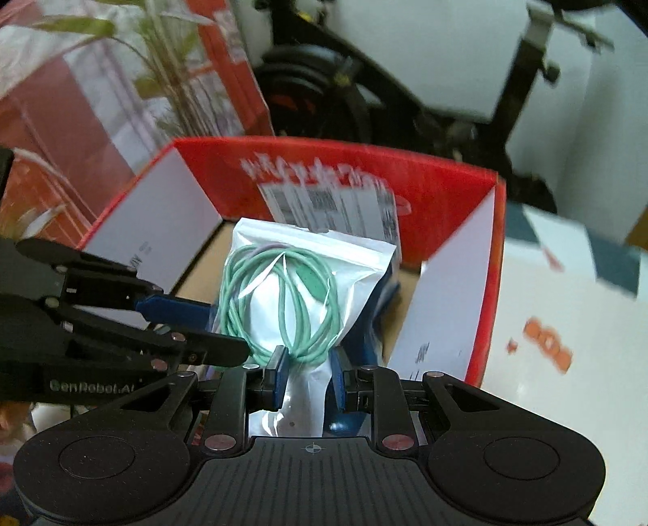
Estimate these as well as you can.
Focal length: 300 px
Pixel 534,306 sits 23.4 cm from the camera.
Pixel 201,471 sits 4.6 cm from the camera.
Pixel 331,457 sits 5.3 cm from the camera.
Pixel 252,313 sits 16.3 cm from the camera.
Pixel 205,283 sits 32.0 cm from the camera.
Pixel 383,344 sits 24.1 cm from the camera.
